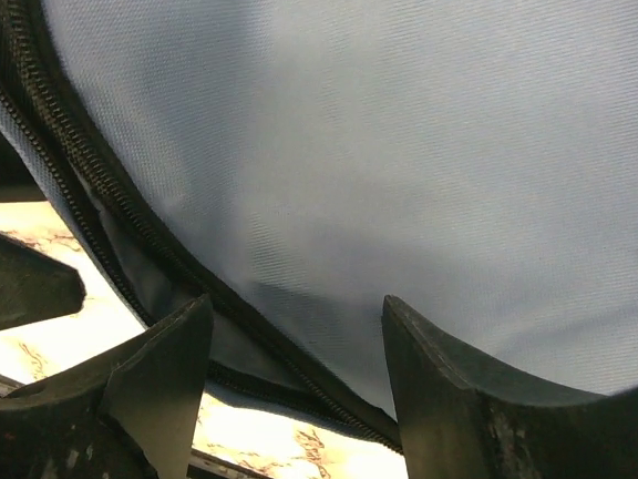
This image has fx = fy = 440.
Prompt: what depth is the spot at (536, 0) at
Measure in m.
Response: 0.132

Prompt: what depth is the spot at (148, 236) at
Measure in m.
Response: 0.146

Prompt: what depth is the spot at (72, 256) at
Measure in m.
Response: 0.229

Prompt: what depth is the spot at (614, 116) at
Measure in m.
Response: 0.139

